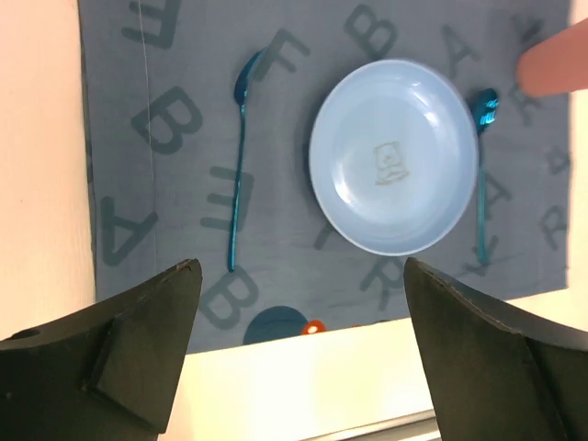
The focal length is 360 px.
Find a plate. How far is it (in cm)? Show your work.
Pixel: (392, 155)
Edges: (393, 60), (393, 254)
Span in pixels = 254 - 60 = 194 px
Physical span ~ 19.7 cm
Distance from the camera = focal length * physical span / span in pixels = 360 * 19.7 / 194 = 36.6 cm
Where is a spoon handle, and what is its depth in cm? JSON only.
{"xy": [242, 114], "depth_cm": 33.4}
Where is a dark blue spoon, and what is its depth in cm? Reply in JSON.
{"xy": [484, 107], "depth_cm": 40.6}
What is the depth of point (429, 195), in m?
0.408
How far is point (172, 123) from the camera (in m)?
0.317
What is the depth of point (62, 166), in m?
0.295
